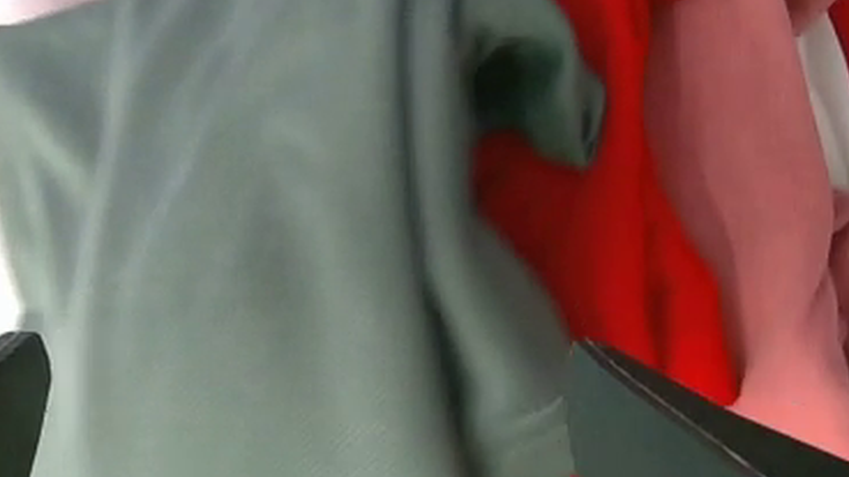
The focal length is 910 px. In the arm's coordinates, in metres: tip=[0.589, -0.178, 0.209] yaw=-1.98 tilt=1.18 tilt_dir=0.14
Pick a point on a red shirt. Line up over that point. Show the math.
Red shirt: at (589, 236)
Spot straight below the gripper: (520, 352)
Gap right in the picture ~ 0.004 m
Gap up in the picture ~ 0.025 m
Picture right, in the arm's axes = (cos(yaw), sin(yaw)) = (cos(-1.98), sin(-1.98)) = (-0.398, -0.917)
Picture up, in the arm's axes = (-sin(yaw), cos(yaw)) = (0.917, -0.398)
Move = gap right * picture right + gap up * picture up = 0.004 * (-0.398, -0.917) + 0.025 * (0.917, -0.398) = (0.021, -0.014) m
New position = tip + move = (0.589, -0.178) + (0.021, -0.014) = (0.610, -0.192) m
Length of the move = sqrt(0.021**2 + (-0.014)**2) = 0.025 m
Already lined up (within 0.02 m)? 0.025 >= 0.02, so no
